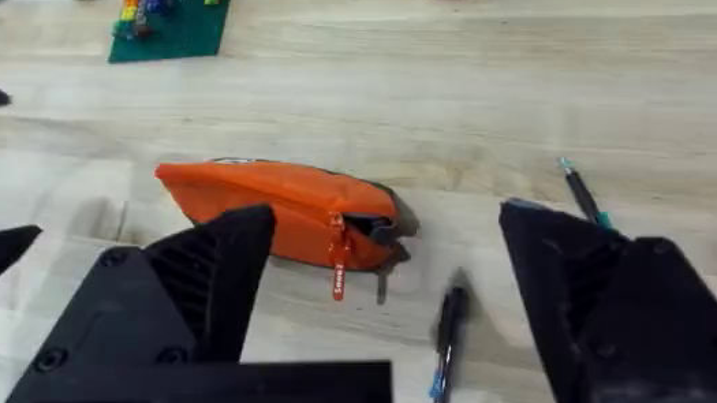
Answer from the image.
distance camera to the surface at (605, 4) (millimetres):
446
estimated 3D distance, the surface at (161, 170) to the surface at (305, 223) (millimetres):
146
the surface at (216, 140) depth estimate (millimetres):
553
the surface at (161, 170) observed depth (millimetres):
446
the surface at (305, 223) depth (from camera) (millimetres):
397
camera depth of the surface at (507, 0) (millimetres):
481
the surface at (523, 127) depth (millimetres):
441
